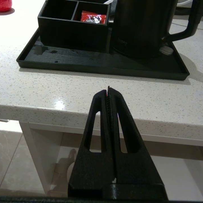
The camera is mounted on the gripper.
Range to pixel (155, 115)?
approximately 291 mm
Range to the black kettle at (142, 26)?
approximately 373 mm
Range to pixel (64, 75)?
approximately 343 mm
